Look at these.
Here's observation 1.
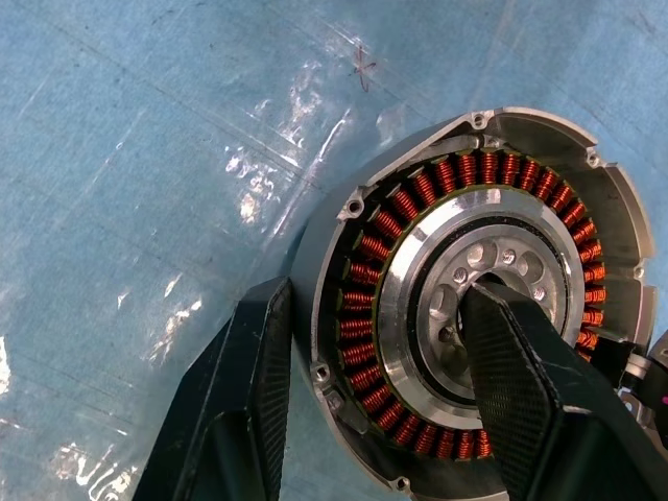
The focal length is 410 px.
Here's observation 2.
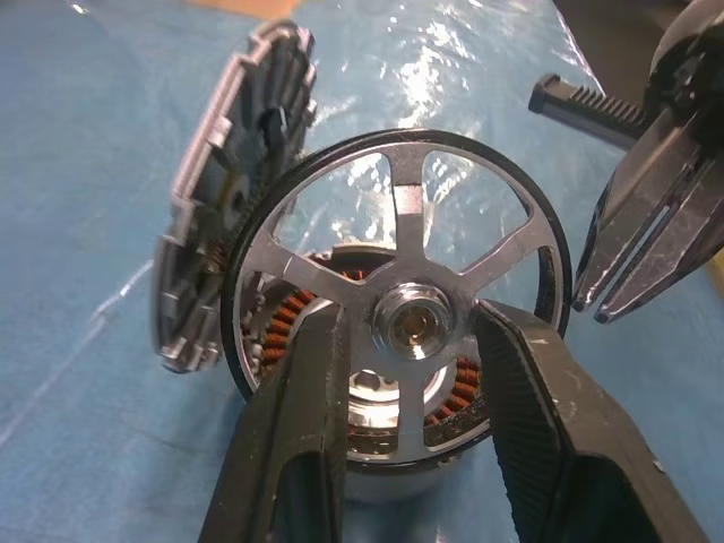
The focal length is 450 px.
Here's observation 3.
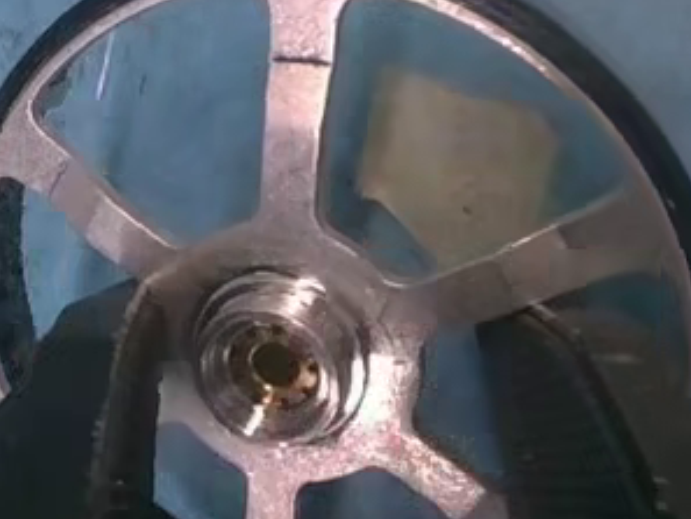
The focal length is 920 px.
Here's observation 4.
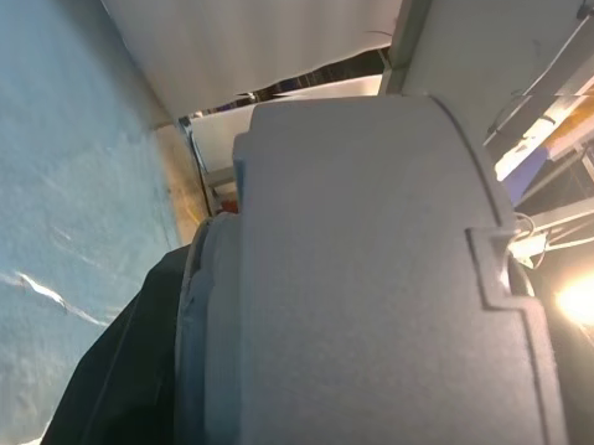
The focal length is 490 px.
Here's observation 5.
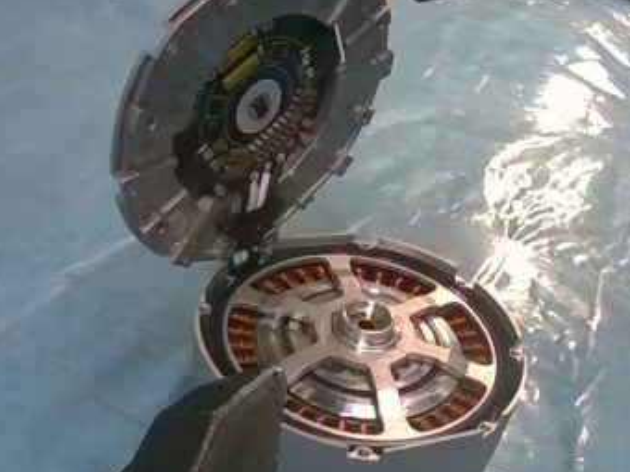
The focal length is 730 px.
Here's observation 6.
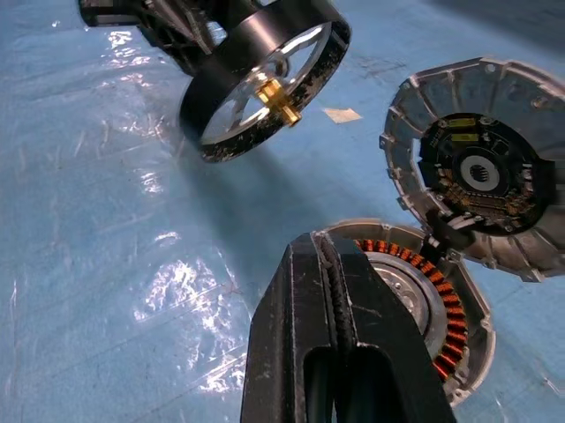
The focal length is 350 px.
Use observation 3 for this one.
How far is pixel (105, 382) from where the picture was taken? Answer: ~0.077 meters
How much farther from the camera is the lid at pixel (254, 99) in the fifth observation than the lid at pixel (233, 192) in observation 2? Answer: 0.093 meters
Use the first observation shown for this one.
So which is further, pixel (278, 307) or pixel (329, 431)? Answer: Pixel (329, 431)
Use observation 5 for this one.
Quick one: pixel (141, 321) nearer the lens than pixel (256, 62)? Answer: No
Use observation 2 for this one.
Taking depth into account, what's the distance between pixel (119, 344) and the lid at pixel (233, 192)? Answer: ~0.114 meters
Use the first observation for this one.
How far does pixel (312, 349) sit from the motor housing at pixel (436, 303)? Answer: ~0.031 meters
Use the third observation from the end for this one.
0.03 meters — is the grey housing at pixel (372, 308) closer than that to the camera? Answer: No
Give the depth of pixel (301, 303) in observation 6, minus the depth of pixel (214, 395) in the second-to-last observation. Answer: -0.022 meters
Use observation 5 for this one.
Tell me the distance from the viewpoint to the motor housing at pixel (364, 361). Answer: ~0.192 meters
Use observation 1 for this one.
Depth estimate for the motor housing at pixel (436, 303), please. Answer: ~0.097 meters
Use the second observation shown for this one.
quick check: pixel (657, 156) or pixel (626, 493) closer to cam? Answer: Pixel (626, 493)
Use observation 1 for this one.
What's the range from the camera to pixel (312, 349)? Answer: ~0.089 meters
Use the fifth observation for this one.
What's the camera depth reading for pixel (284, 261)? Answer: ~0.220 meters
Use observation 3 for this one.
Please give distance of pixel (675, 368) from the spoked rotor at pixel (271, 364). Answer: ~0.043 meters
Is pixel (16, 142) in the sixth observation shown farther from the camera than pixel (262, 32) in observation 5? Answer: Yes
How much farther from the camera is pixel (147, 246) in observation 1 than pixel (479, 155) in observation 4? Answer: 0.034 meters
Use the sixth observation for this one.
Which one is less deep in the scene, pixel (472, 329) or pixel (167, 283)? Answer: Pixel (472, 329)
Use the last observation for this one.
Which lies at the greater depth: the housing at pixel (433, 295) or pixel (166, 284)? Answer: Pixel (166, 284)
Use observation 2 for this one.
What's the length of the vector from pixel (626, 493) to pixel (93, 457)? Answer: ~0.155 meters
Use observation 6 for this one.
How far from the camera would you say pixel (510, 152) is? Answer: ~0.122 meters
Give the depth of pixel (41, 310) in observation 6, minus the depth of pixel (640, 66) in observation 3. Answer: 0.076 meters
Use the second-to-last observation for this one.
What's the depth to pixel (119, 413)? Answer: ~0.207 meters
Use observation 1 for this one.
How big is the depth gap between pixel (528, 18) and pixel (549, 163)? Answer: ~0.025 meters
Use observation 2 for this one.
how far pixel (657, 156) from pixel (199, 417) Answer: ~0.163 meters
